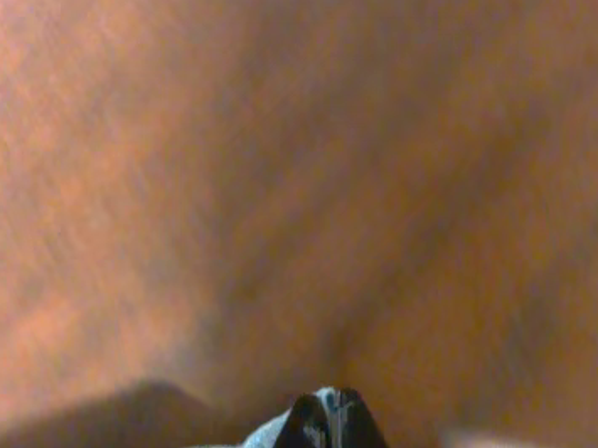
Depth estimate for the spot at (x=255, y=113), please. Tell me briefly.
That's 9.7 centimeters.
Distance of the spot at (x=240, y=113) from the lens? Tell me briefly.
Roughly 9.8 centimeters from the viewpoint.
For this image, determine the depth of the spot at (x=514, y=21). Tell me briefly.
It's 8.4 centimeters away.
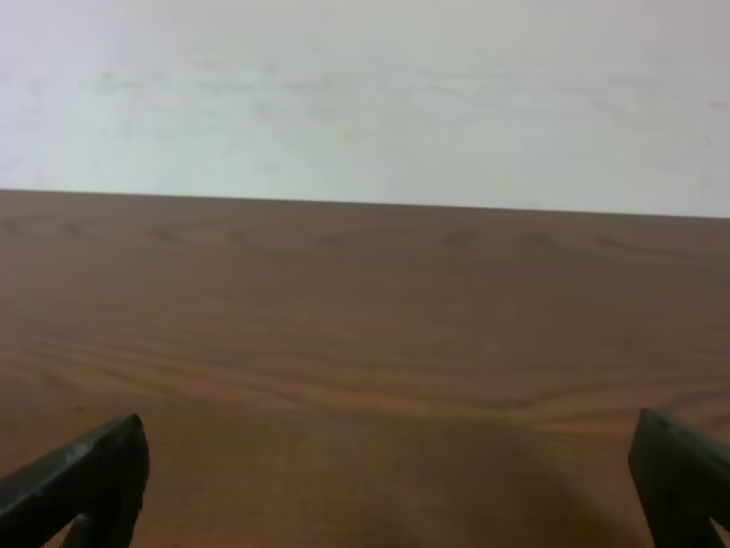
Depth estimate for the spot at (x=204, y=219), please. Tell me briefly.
That's 58.5 centimeters.
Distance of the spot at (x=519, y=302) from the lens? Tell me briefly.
Roughly 42.3 centimeters from the viewpoint.
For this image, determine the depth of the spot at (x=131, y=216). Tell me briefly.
It's 59.9 centimeters away.
